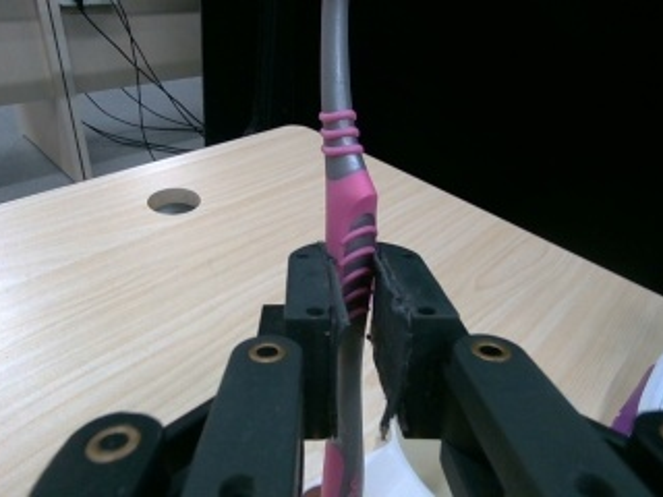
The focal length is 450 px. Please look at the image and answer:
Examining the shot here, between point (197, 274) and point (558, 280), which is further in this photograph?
point (558, 280)

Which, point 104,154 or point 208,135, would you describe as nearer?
point 208,135

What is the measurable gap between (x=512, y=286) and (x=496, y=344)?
351 millimetres

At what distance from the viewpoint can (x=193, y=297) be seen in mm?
331

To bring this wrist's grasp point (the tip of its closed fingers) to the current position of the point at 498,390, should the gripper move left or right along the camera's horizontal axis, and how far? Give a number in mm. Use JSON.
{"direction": "right", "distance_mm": 18}

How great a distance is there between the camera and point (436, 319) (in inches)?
3.00

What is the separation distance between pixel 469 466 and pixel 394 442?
0.275ft

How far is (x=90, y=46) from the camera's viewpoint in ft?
4.79

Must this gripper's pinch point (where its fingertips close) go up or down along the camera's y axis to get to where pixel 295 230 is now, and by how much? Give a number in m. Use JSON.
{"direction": "up", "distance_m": 0.024}

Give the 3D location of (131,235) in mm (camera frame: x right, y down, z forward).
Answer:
(-172, -12, 381)

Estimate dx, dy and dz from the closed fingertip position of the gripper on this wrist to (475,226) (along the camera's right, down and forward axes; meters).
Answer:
(0.145, -0.030, 0.364)

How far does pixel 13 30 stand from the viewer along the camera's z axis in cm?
127.9

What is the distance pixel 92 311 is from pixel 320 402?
0.917 feet

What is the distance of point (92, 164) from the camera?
169.4cm

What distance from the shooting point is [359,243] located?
9.6 centimetres

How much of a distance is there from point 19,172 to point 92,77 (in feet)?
1.71

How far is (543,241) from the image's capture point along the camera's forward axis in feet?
1.55

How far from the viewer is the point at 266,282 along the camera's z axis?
356mm

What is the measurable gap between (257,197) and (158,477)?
418mm

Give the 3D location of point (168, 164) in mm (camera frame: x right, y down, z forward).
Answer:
(-181, -93, 494)

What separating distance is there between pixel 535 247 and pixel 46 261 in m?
0.44

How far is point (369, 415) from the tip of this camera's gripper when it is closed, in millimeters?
183

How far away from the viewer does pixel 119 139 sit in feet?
6.21

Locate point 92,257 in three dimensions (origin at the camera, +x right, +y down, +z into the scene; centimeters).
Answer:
(-19.1, 0.7, 35.1)

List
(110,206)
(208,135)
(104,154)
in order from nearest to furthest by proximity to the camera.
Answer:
(110,206), (208,135), (104,154)

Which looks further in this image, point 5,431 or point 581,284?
point 581,284

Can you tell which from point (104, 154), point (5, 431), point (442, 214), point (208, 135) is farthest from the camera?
point (104, 154)
